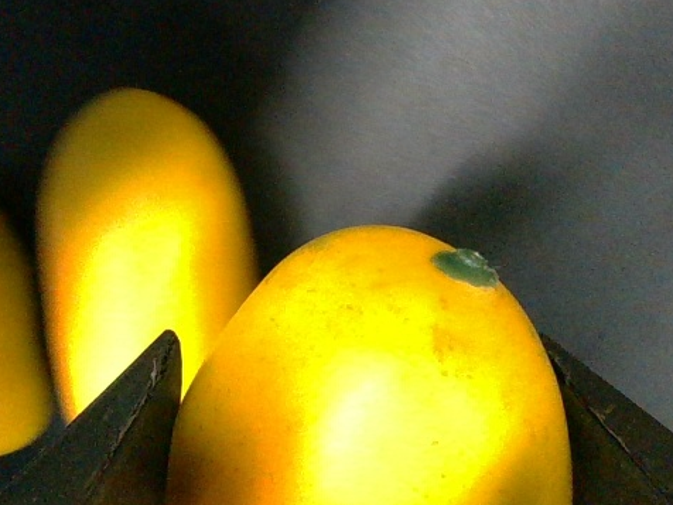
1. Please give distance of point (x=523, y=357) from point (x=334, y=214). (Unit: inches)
Approx. 3.7 inches.
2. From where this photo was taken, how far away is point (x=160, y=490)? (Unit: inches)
Approx. 3.3 inches.
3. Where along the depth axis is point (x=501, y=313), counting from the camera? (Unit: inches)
Approx. 3.2 inches.
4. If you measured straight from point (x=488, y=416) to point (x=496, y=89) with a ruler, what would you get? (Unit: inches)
Approx. 3.9 inches.
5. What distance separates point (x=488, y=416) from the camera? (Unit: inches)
Approx. 2.9 inches.
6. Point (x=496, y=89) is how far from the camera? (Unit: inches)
Approx. 5.7 inches.
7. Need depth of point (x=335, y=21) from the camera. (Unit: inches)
Approx. 6.0 inches.
